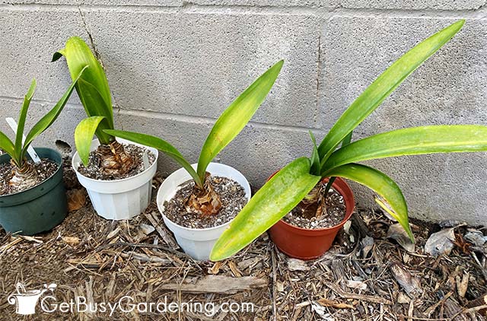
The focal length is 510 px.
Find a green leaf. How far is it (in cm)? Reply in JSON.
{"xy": [383, 88], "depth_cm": 73.7}
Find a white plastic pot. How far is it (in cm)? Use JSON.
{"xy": [193, 235], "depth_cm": 86.8}
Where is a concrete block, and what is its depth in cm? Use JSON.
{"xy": [209, 61], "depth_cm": 91.7}
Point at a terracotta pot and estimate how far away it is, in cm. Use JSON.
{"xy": [311, 237], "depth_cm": 86.6}
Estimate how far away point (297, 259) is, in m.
0.927
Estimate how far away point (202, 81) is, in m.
0.947
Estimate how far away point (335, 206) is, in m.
0.912
